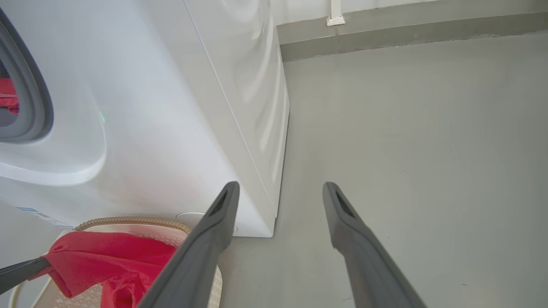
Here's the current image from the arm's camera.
[INFO] lens-to-wall skirting seen at x=385, y=30 distance: 75.1 cm
[INFO] estimated depth of the surface at x=312, y=215: 43.1 cm
[INFO] sensor-to-surface at x=43, y=71 distance: 18.1 cm
